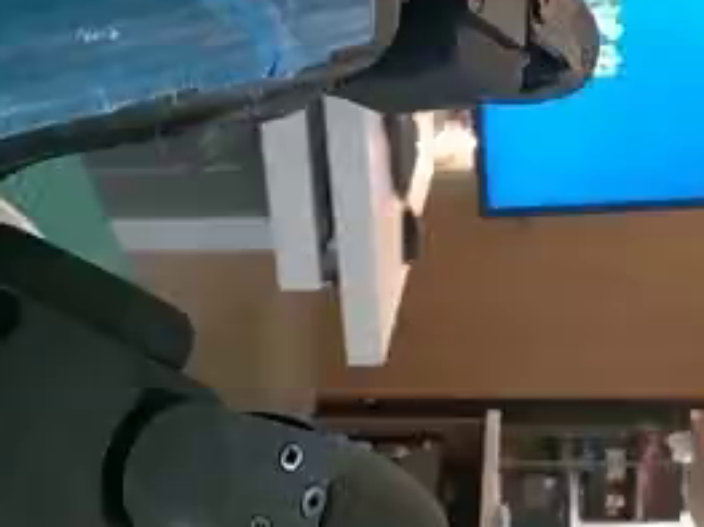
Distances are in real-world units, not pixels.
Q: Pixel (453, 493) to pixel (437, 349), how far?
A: 51 centimeters.
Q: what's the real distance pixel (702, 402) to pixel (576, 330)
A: 47 centimeters.
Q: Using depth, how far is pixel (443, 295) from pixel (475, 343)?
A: 19 centimeters.
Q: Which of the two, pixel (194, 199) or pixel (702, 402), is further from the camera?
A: Pixel (702, 402).
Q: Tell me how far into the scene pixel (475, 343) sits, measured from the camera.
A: 342 centimeters.
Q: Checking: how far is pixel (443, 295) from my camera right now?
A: 347 centimeters.
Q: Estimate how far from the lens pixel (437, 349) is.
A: 343 centimeters.
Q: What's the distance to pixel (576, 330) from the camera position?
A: 341 centimeters.
